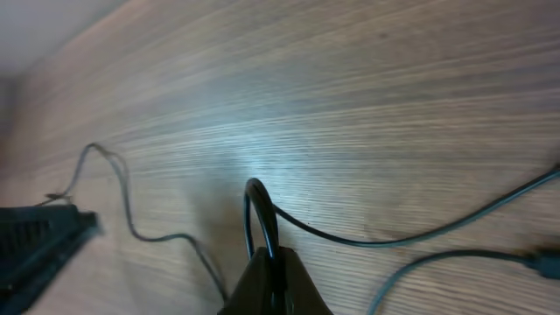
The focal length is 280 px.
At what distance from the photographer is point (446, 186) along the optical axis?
170 mm

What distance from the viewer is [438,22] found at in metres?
0.186

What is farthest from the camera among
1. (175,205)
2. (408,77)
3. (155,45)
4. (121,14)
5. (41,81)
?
(41,81)

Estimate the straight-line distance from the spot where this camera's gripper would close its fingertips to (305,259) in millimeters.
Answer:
130

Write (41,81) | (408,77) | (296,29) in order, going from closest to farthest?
(408,77)
(296,29)
(41,81)

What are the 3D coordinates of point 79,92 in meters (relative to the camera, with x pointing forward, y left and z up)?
(0.506, 0.356, 0.116)

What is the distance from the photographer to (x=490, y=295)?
15.2cm

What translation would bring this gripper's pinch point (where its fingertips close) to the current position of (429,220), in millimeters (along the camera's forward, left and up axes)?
(78, -94, -4)

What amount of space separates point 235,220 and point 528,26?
0.244 metres

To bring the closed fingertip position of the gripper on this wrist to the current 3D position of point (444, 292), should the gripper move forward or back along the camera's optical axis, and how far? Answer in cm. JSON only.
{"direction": "forward", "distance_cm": 6.8}

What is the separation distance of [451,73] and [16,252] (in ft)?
0.943

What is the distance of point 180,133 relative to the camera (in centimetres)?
32.4

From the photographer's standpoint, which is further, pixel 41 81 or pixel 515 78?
pixel 41 81

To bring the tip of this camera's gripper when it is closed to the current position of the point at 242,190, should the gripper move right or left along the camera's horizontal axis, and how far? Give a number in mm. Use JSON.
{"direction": "left", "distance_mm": 31}

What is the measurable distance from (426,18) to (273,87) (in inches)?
5.02

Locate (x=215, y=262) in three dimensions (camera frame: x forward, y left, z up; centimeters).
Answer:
(26.5, 5.8, -9.9)

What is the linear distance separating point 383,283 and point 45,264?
0.740ft

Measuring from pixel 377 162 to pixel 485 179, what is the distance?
2.42 inches

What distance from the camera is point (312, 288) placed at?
0.066 metres

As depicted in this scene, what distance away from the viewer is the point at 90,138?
1.488 feet

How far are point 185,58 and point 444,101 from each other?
28.1 cm

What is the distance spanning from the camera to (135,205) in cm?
35.4

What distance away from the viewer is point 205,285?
0.882ft

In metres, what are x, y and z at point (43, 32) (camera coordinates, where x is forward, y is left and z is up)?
(0.561, 0.467, 0.248)

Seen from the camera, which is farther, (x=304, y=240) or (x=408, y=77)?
(x=304, y=240)

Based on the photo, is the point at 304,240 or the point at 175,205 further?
the point at 175,205

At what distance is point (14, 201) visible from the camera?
623 millimetres
